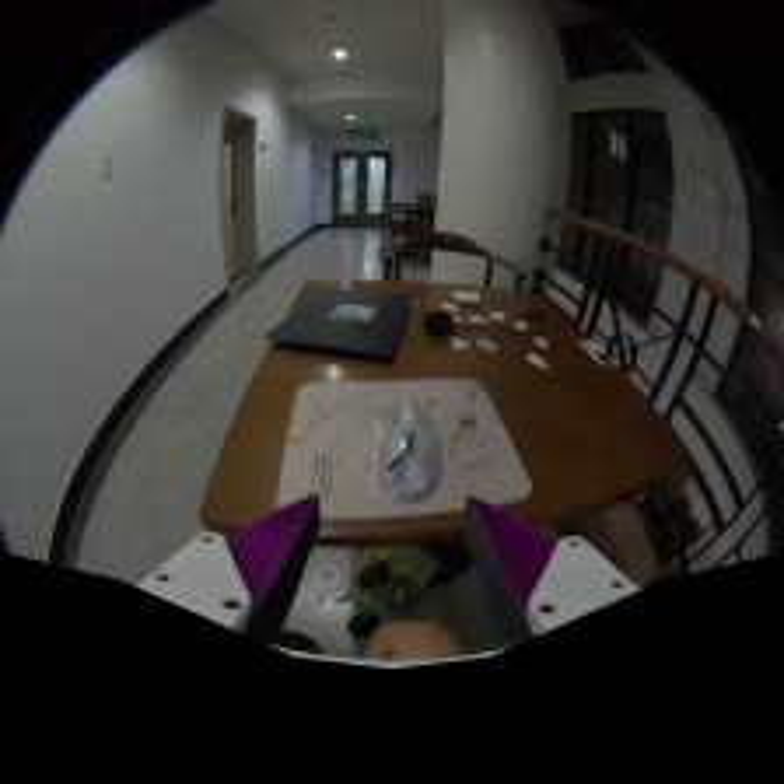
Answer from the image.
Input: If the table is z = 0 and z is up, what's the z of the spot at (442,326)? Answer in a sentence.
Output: Measured up from the table, the spot at (442,326) is at 19mm.
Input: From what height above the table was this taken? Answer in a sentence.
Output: The camera is 254mm above the table.
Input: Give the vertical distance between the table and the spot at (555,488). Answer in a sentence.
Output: Measured up from the table, the spot at (555,488) is at 0mm.
